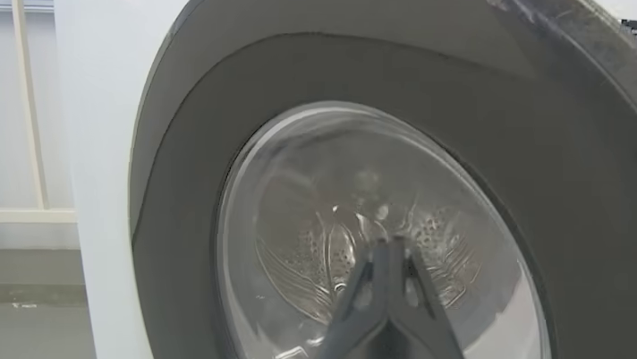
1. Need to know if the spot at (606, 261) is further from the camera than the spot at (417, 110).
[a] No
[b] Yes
[a]
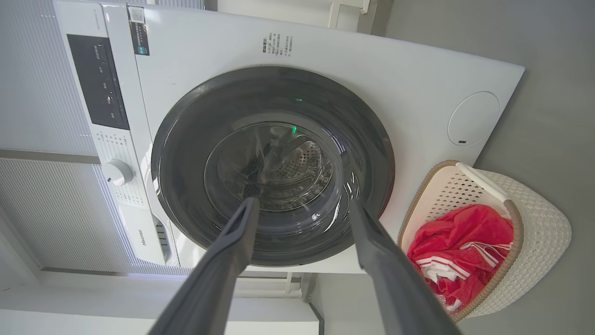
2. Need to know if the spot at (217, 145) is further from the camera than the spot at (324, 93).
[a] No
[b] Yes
[b]
